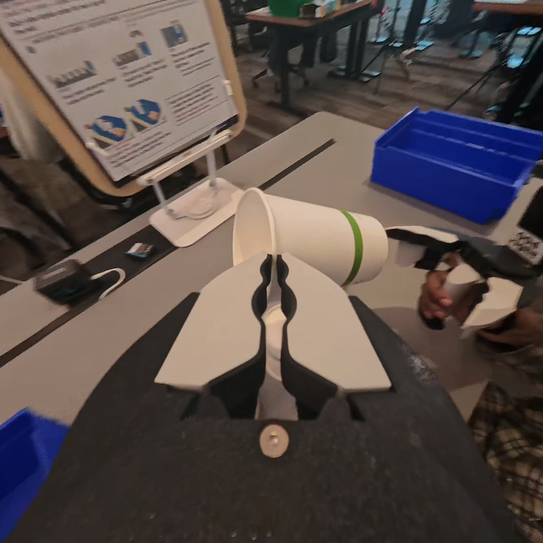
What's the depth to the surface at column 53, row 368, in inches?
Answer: 16.5
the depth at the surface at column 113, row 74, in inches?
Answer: 14.2
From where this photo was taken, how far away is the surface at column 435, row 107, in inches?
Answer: 89.7
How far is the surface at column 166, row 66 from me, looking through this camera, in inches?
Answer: 15.7
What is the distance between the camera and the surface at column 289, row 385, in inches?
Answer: 3.0
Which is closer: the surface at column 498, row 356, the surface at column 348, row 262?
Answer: surface at column 348, row 262
